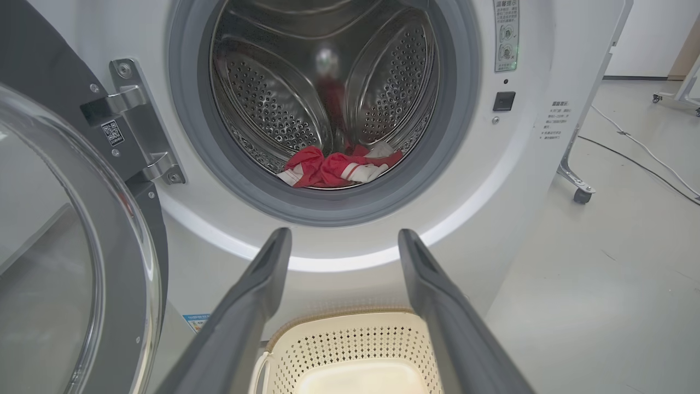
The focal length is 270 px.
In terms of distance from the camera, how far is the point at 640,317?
556 millimetres

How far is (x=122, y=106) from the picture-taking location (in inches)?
9.23

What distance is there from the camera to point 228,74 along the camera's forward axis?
591 millimetres

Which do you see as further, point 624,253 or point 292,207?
point 624,253

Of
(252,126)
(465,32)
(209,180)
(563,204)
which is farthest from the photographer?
(563,204)

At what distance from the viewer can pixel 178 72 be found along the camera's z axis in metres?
0.249

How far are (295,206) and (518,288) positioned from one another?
586 mm

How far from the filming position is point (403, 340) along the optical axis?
47.3 centimetres

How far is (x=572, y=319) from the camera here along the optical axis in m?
0.563

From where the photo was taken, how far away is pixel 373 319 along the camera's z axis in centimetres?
44.5

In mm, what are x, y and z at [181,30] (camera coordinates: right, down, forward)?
(-149, -166, 228)

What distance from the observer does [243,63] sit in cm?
57.5

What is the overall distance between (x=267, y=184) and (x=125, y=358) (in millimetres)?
225

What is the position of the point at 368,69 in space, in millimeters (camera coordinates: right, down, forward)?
(42, -307, 556)

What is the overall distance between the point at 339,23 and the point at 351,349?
0.618 meters

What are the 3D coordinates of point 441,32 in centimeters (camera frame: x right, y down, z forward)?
(9.1, -17.8, 25.1)

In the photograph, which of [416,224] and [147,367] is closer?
[147,367]

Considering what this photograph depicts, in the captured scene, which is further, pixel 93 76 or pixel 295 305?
pixel 295 305

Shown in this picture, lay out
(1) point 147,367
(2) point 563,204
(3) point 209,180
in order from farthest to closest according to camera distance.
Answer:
(2) point 563,204 > (3) point 209,180 > (1) point 147,367

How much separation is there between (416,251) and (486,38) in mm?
273

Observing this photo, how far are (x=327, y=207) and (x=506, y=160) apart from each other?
0.238 meters

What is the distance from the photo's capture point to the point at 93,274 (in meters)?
0.201

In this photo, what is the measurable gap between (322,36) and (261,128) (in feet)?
0.838
